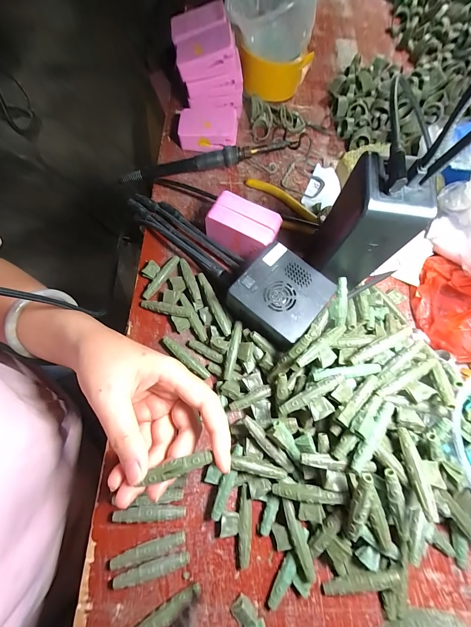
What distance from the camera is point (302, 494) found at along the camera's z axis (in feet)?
0.652

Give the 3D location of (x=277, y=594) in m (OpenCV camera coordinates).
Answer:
(0.032, 0.213, 0.198)

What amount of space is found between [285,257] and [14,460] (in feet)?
0.865

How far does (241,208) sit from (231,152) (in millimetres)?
97

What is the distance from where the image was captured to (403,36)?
18.16 inches

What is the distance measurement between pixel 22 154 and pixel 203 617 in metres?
1.762

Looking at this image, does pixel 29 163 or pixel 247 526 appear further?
pixel 29 163

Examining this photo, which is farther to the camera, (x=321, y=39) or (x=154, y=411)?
(x=321, y=39)

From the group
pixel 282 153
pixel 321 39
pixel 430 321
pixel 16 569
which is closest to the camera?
pixel 16 569

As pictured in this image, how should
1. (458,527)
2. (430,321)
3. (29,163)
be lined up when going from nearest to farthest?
(458,527) → (430,321) → (29,163)

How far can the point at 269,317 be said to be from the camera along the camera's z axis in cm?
22.7

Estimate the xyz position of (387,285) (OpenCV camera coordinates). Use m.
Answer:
(0.174, -0.033, 0.299)

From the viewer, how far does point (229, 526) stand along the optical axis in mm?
209

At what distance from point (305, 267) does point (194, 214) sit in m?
0.155

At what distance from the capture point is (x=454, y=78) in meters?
0.358

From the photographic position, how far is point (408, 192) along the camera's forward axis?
0.171 m

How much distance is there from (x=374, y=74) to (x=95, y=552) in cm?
66.2

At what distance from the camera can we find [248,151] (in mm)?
313

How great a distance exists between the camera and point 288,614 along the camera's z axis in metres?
0.202

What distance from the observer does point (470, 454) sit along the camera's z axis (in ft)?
0.679

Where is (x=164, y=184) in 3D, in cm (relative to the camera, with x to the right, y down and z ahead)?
(-8.7, -15.9, 32.1)

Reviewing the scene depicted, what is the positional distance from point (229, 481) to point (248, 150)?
34.6 centimetres

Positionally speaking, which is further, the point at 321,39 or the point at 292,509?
the point at 321,39
